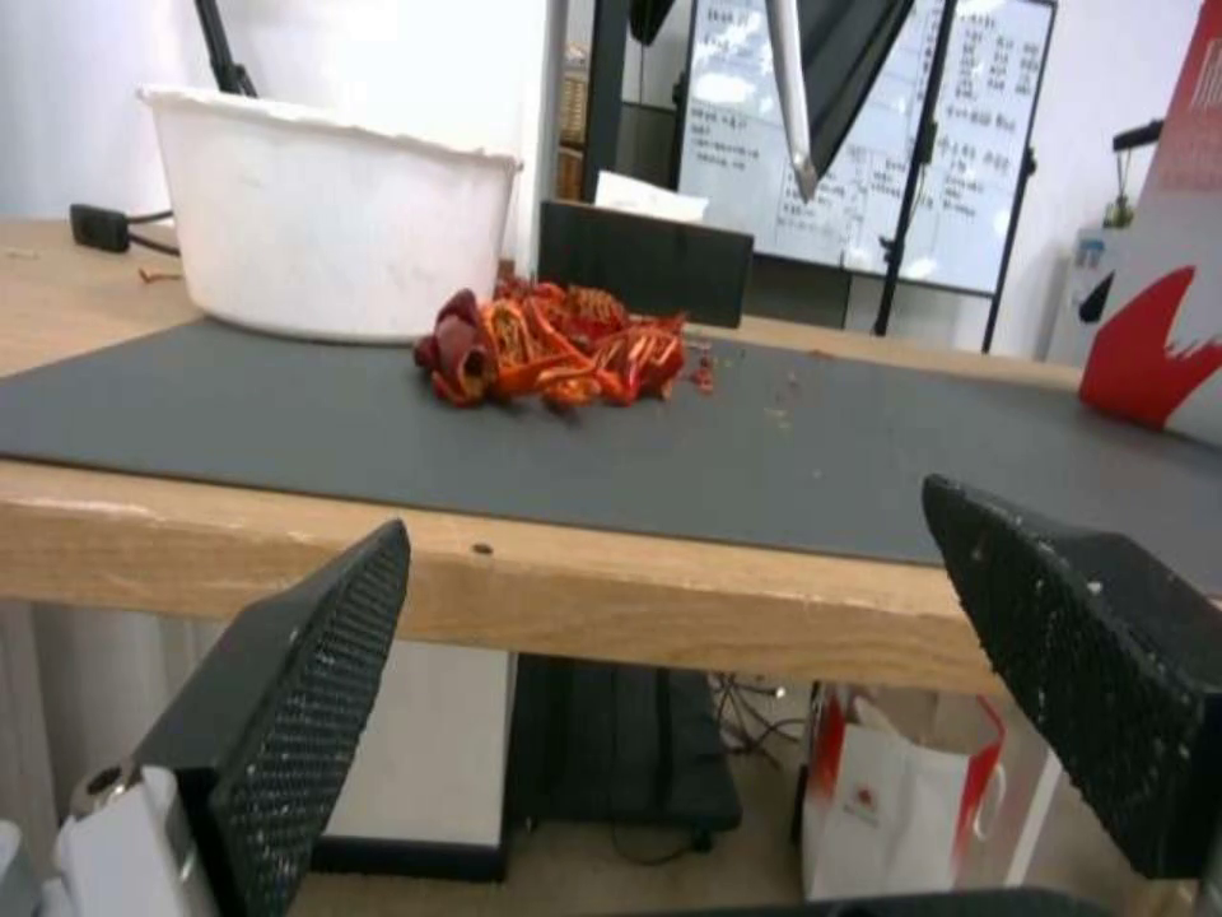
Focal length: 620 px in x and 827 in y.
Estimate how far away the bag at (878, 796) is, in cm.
98.4
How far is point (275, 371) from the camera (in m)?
0.293
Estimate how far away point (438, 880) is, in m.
1.024
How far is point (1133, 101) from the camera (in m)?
2.558
